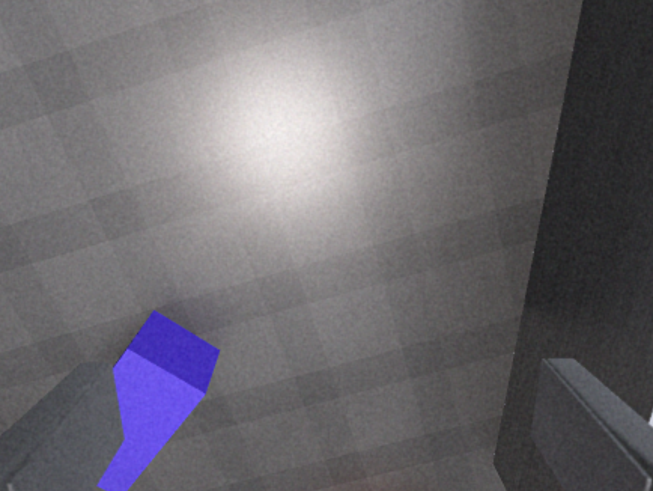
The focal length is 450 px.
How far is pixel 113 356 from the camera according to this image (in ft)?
0.552

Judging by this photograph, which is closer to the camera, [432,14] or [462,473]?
[432,14]

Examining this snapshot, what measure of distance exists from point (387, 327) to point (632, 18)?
0.116 m

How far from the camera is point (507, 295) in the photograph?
0.544 feet

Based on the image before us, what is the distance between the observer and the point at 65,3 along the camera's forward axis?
0.129 meters

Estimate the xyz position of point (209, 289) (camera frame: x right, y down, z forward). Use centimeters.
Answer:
(-4.2, 1.6, 16.0)

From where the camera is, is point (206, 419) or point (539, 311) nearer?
point (539, 311)

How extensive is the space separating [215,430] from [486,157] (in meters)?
0.145

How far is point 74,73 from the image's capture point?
0.442 ft

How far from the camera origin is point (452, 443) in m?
0.188

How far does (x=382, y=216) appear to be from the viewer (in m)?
0.154

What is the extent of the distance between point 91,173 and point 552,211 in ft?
0.495

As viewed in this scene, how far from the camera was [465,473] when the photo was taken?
19.4 cm

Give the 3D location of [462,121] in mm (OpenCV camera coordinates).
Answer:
(43, -40, 144)

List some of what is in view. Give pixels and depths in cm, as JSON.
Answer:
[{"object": "block", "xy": [155, 393], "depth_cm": 14.4}]

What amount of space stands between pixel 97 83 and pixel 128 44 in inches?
0.61

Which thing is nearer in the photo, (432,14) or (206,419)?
(432,14)

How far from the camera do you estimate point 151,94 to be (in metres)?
0.138
